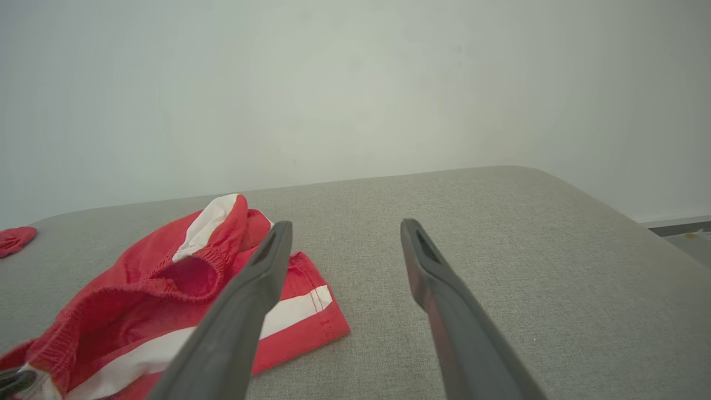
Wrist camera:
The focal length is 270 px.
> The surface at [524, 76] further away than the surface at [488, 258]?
Yes
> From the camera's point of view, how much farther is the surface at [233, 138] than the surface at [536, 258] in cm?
Approximately 35.5 cm
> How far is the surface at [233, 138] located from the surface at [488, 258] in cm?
Approximately 59.1 cm
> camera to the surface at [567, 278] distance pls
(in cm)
Approximately 24.1 cm
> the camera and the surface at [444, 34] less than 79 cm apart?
Yes
